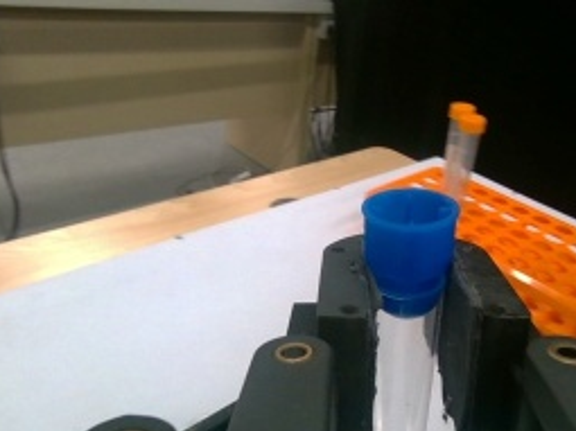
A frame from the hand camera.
Facing the same way as the lens, would the blue cap located at column 394, row 208 be off to your right or left?

Right

To centre the blue cap located at column 394, row 208 in the next shot, should the wrist yaw left or right?

Right

